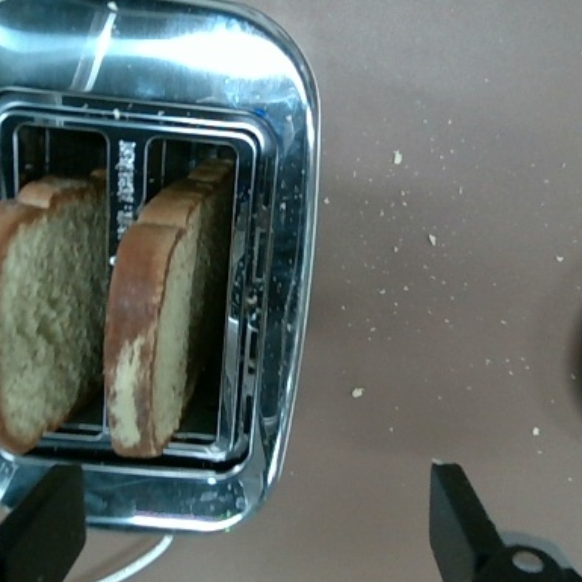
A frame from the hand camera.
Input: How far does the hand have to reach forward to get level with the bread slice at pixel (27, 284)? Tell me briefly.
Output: Estimated 61 mm.
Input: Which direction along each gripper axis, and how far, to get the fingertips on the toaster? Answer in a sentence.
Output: The toaster is 62 mm to the left, 127 mm up and 70 mm forward.
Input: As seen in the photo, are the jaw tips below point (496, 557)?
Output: No.
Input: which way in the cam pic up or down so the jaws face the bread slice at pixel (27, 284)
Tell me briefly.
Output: Looks like up.
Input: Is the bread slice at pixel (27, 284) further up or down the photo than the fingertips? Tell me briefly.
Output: In the photo, the bread slice at pixel (27, 284) appears further up.
